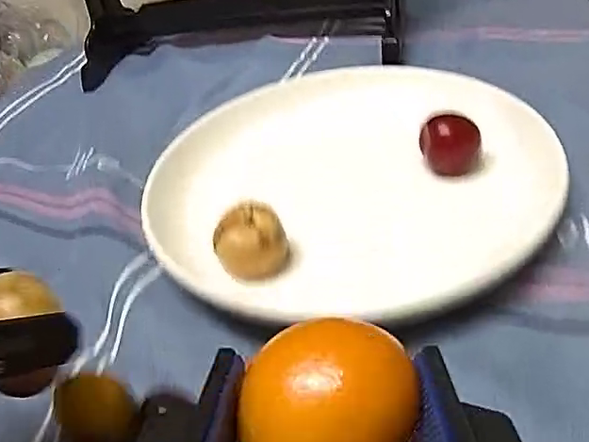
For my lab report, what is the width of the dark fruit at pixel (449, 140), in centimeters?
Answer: 3.8 cm.
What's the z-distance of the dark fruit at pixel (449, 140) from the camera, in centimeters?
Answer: 34.5 cm.
